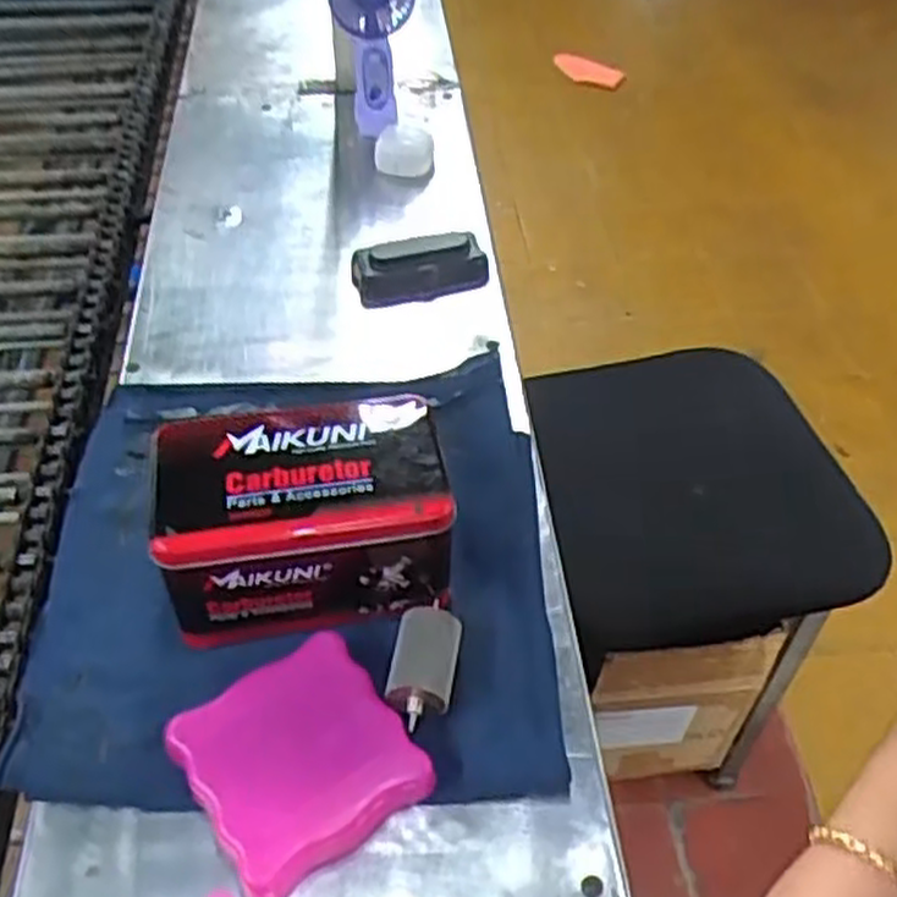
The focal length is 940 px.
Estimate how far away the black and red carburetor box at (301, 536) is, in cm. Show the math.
Opposite edges: (150, 519), (455, 519)
Real span: about 17.7 cm
Span in pixels = 455 - 150 = 305 px
Distance from the camera = focal length * real span / span in pixels = 940 * 17.7 / 305 = 54.6 cm
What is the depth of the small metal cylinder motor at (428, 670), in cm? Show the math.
Opposite edges: (437, 605), (410, 734)
Real span: about 7.3 cm
Span in pixels = sqrt((437 - 410)^2 + (734 - 605)^2) = 132 px
Distance from the camera = focal length * real span / span in pixels = 940 * 7.3 / 132 = 52.0 cm
